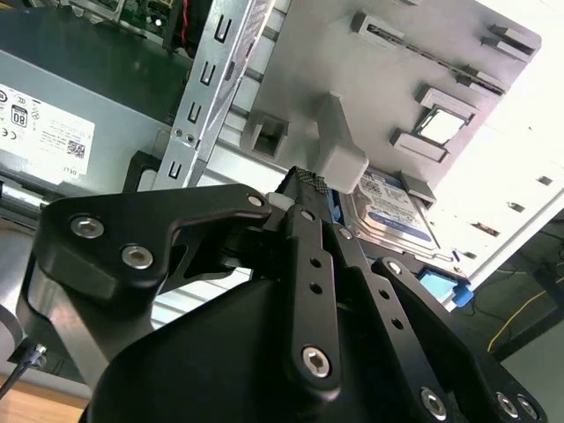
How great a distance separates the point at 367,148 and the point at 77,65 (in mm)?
265

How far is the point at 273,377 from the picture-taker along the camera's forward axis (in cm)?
6.4

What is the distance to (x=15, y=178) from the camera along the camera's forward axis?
0.733 ft

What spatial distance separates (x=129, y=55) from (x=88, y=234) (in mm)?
235

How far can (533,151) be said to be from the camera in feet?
1.206

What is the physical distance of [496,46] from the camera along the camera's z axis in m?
0.290

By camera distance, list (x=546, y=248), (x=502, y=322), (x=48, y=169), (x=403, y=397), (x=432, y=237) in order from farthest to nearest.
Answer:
(x=502, y=322), (x=546, y=248), (x=432, y=237), (x=48, y=169), (x=403, y=397)

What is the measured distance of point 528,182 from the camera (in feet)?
1.272

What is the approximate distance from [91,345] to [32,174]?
208 mm

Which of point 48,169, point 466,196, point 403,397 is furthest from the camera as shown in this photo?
point 466,196

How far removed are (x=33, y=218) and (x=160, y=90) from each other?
119 millimetres

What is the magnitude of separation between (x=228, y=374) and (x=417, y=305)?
66 mm

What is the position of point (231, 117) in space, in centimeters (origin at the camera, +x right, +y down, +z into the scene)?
(-5.1, -9.5, 36.1)

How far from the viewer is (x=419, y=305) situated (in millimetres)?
105

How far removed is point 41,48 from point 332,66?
0.748 feet

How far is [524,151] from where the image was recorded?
1.207 feet

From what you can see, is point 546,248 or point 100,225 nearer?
point 100,225

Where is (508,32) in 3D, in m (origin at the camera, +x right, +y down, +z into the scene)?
(0.187, -0.145, 0.282)

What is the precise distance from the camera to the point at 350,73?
1.072 ft

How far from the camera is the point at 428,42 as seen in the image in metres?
0.309

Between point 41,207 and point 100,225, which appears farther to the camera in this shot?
point 41,207

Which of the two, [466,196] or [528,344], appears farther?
[528,344]

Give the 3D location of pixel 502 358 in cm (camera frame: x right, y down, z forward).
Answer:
(114.4, 76.3, 177.7)
